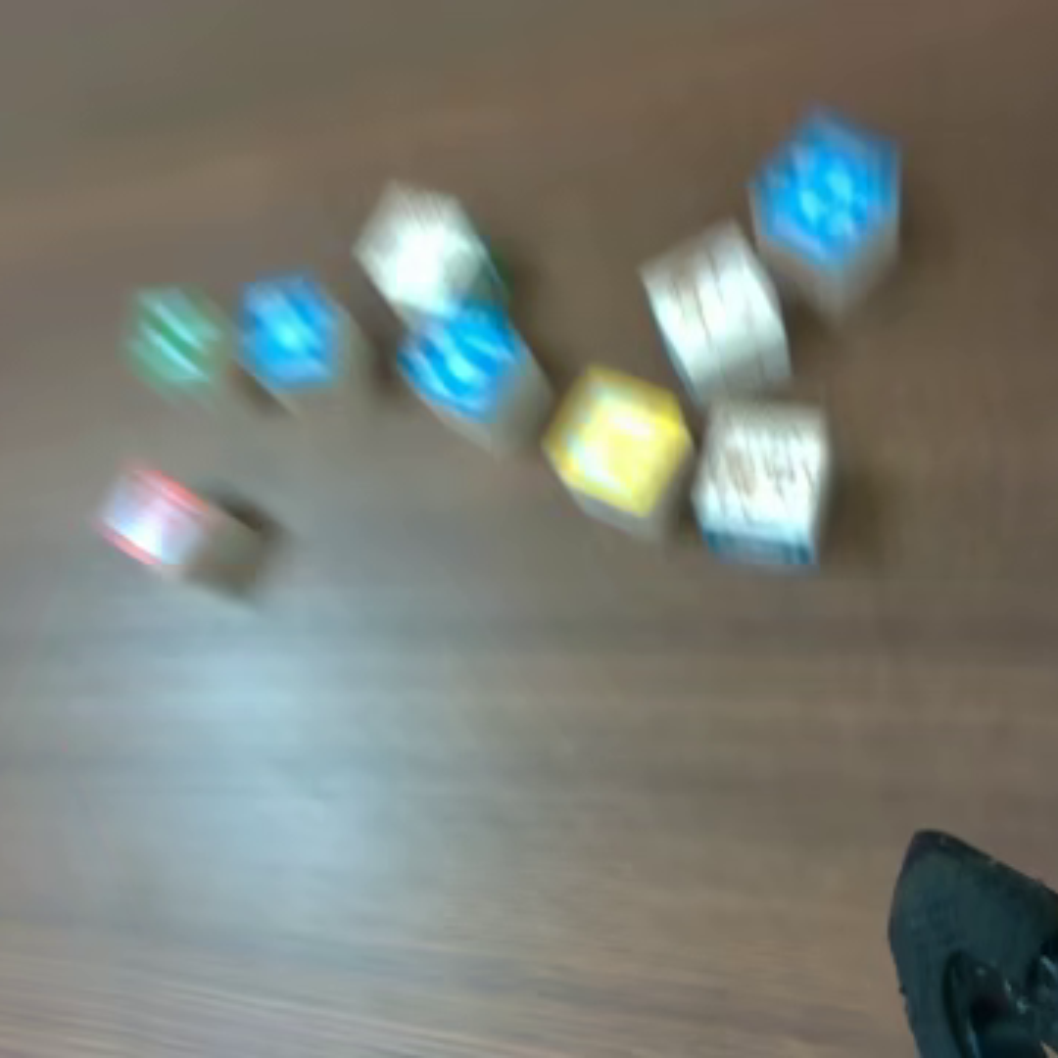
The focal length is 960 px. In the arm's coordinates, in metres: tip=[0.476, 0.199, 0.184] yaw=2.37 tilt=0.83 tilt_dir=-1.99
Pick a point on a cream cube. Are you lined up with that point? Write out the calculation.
Cream cube: pixel (759, 489)
Spot straight below the gripper: (682, 868)
Gap right in the picture ≈ 0.032 m
Gap up in the picture ≈ 0.098 m
Picture right, in the arm's axes = (cos(yaw), sin(yaw)) = (cos(2.37), sin(2.37)) = (-0.717, 0.697)
Picture up, in the arm's axes = (-sin(yaw), cos(yaw)) = (-0.697, -0.717)
Move = gap right × picture right + gap up × picture up = 0.032 × (-0.717, 0.697) + 0.098 × (-0.697, -0.717) = (-0.091, -0.048) m
Goal = tip + move = (0.476, 0.199) + (-0.091, -0.048) = (0.385, 0.151) m
Distance to move = √((-0.091)² + (-0.048)²) = 0.103 m
Lined up (within 0.02 m)? 0.103 ≥ 0.02, so no
